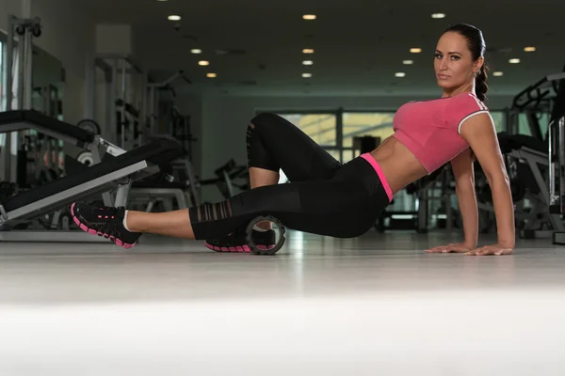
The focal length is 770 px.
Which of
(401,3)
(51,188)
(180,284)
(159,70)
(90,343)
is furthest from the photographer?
(159,70)

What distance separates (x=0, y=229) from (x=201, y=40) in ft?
23.6

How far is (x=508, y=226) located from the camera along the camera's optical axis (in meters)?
2.38

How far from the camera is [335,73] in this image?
13.7 m

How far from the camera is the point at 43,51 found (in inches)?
317

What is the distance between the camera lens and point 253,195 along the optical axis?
234 centimetres

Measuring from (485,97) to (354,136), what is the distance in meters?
14.0

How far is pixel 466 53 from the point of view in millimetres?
2428

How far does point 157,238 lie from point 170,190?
32cm

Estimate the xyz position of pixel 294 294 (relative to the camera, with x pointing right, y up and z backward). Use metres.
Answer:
(0.02, -0.19, -1.33)

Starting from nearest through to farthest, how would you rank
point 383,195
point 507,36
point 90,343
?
point 90,343
point 383,195
point 507,36

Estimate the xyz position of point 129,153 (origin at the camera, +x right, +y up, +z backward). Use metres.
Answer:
(-0.74, 0.17, -3.71)

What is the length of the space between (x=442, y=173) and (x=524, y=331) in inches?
279

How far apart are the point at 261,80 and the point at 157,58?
2.57m

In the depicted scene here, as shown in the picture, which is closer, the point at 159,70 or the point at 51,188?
the point at 51,188

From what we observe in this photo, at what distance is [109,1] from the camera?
912cm

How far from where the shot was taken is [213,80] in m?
14.6

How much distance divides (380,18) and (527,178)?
4441 mm

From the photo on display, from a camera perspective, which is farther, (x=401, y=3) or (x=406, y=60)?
(x=406, y=60)

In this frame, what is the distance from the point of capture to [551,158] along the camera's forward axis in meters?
4.23

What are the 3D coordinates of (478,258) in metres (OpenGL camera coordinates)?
(0.61, -0.22, -2.38)

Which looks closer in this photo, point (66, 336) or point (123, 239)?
point (66, 336)

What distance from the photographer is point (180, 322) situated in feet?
3.69
